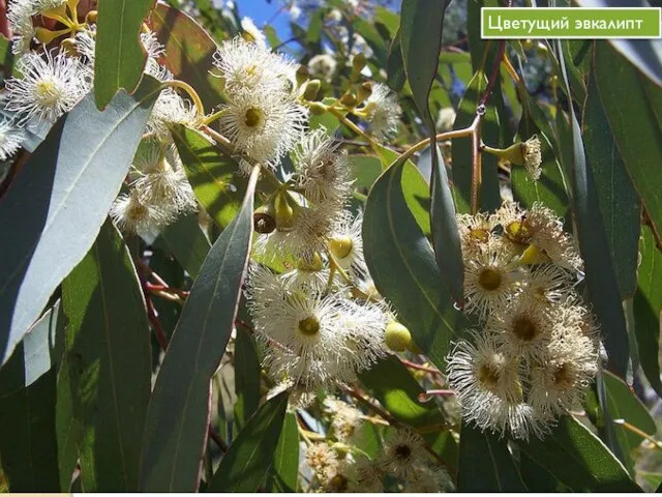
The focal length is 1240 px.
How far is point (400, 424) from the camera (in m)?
0.413
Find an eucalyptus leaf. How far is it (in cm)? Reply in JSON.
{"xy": [196, 361], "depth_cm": 32.2}
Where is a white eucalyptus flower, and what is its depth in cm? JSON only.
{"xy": [263, 123], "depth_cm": 36.6}
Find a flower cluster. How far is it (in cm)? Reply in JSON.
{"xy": [302, 223], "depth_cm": 35.7}
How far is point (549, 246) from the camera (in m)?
0.357
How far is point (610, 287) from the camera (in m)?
0.357
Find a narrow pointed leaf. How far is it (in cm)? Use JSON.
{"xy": [594, 246], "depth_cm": 35.4}
